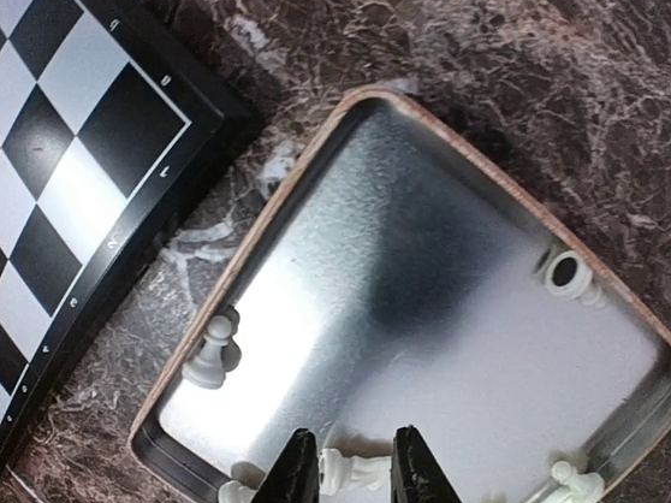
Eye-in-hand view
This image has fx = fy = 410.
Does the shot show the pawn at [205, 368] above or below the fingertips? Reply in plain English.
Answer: In the shot, the pawn at [205, 368] is above the fingertips.
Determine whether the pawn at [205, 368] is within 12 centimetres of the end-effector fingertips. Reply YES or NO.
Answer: YES
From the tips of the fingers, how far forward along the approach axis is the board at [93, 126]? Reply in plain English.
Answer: The board at [93, 126]: 5.6 centimetres.
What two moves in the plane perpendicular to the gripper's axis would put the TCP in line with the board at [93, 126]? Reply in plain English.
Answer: Move the gripper 8.6 centimetres to the left and 7.1 centimetres up.
